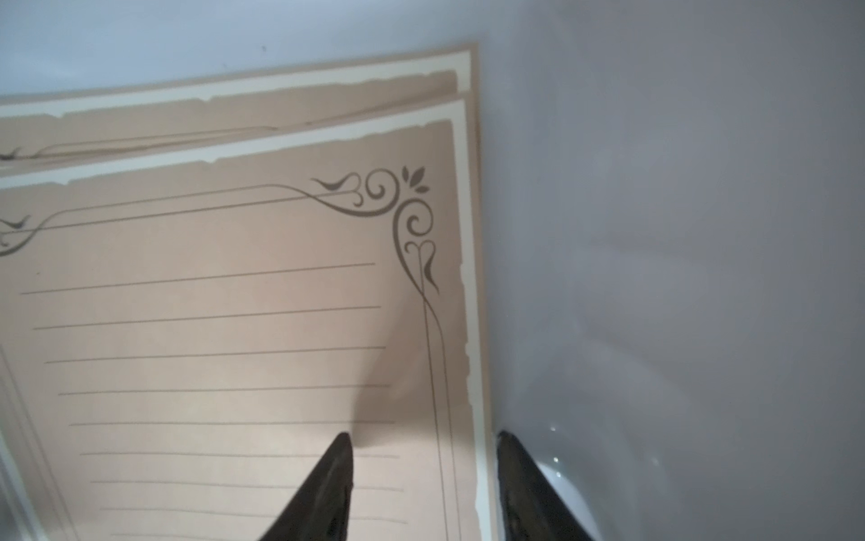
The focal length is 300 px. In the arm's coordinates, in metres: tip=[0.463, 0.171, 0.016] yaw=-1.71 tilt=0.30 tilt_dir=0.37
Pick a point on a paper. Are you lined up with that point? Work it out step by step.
Paper: pixel (398, 83)
Where the gripper would land: (425, 443)
Error right in the picture ≈ -0.007 m
Error up in the picture ≈ 0.096 m
Picture right, in the arm's axes = (cos(yaw), sin(yaw)) = (cos(-1.71), sin(-1.71)) = (-0.139, -0.990)
Picture up, in the arm's axes = (-sin(yaw), cos(yaw)) = (0.990, -0.139)
Move = error right × picture right + error up × picture up = -0.007 × (-0.139, -0.990) + 0.096 × (0.990, -0.139) = (0.096, -0.006) m
Target = tip + move = (0.463, 0.171) + (0.096, -0.006) = (0.559, 0.165) m
Length of the move = √(0.096² + (-0.006)²) = 0.096 m
Lined up (within 0.02 m)? 0.096 ≥ 0.02, so no
